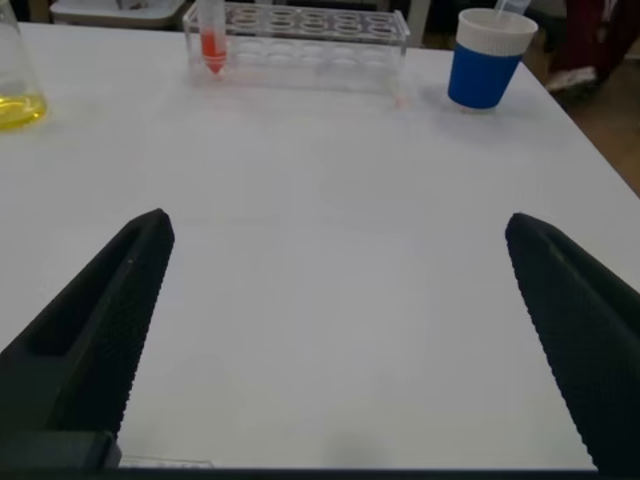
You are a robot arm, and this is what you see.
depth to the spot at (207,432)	22 centimetres
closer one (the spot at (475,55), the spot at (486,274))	the spot at (486,274)
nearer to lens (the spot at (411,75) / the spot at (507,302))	the spot at (507,302)
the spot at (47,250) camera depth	30 centimetres
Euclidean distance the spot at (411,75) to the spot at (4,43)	44 centimetres
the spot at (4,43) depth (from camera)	37 centimetres
